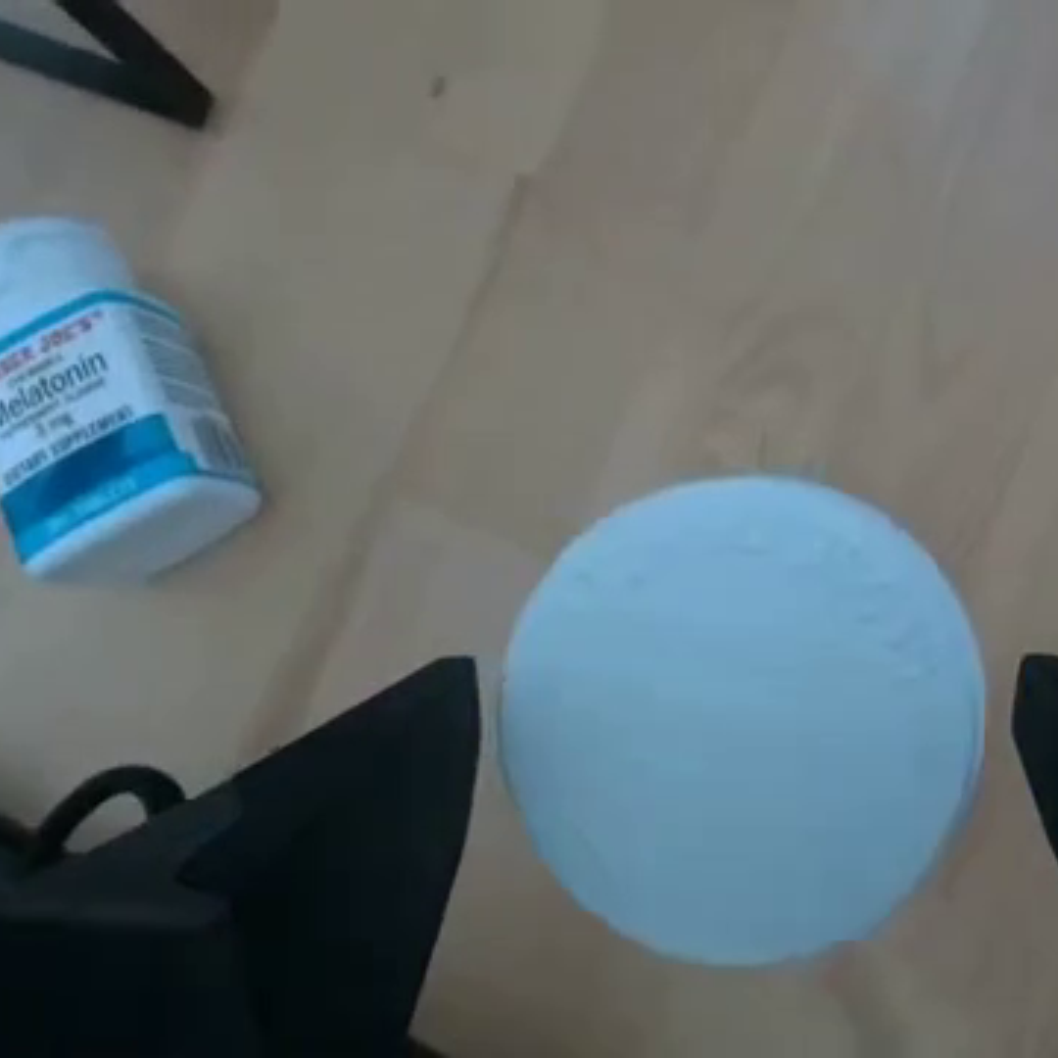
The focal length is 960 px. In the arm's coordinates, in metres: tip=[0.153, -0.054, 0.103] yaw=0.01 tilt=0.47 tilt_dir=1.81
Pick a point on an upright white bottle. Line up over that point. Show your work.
Upright white bottle: pixel (742, 715)
Spot straight below the gripper: (751, 704)
Error right in the image ≈ -0.001 m
Error up in the image ≈ 0.000 m
Image right, in the arm's axes = (cos(yaw), sin(yaw)) = (cos(0.01), sin(0.01)) = (1.000, 0.010)
Image up, in the arm's axes = (-sin(yaw), cos(yaw)) = (-0.010, 1.000)
Move = error right × image right + error up × image up = -0.001 × (1.000, 0.010) + 0.000 × (-0.010, 1.000) = (-0.001, 0.000) m
New position = tip + move = (0.153, -0.054) + (-0.001, 0.000) = (0.152, -0.054) m
Length of the move = √((-0.001)² + 0.000²) = 0.001 m
Lined up before moving (within 0.02 m)? 0.001 < 0.02, so yes
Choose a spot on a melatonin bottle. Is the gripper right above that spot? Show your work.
Melatonin bottle: pixel (89, 442)
Spot straight below the gripper: (751, 704)
Error right in the image ≈ -0.155 m
Error up in the image ≈ 0.054 m
Image right, in the arm's axes = (cos(yaw), sin(yaw)) = (cos(0.01), sin(0.01)) = (1.000, 0.010)
Image up, in the arm's axes = (-sin(yaw), cos(yaw)) = (-0.010, 1.000)
Move = error right × image right + error up × image up = -0.155 × (1.000, 0.010) + 0.054 × (-0.010, 1.000) = (-0.156, 0.052) m
New position = tip + move = (0.153, -0.054) + (-0.156, 0.052) = (-0.003, -0.002) m
Length of the move = √((-0.156)² + 0.052²) = 0.164 m
Lined up (within 0.02 m)? 0.164 ≥ 0.02, so no
